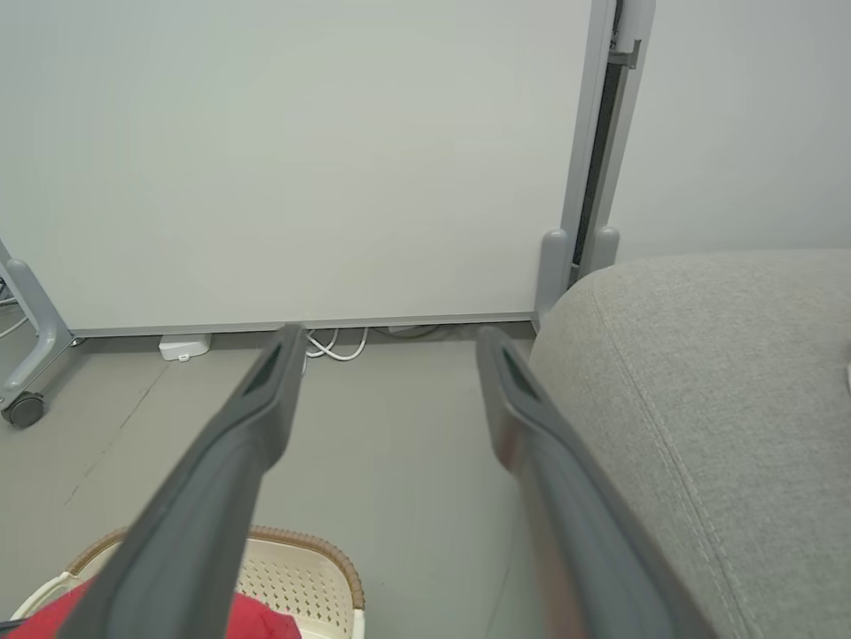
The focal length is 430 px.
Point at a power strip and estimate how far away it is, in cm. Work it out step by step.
Position in the image: (183, 345)
Edges: (159, 349), (209, 347)
Apparent span = sqrt((209 - 159)^2 + (349 - 347)^2) = 50 px
Physical span ≈ 9.7 cm
Depth = focal length * physical span / apparent span = 430 * 9.7 / 50 = 83.4 cm
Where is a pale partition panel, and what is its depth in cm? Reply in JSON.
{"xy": [255, 160], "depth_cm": 64.6}
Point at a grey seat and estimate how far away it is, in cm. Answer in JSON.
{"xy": [717, 373], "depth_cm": 27.1}
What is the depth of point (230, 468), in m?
0.069
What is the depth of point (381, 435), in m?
0.692
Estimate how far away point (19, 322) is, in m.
1.044
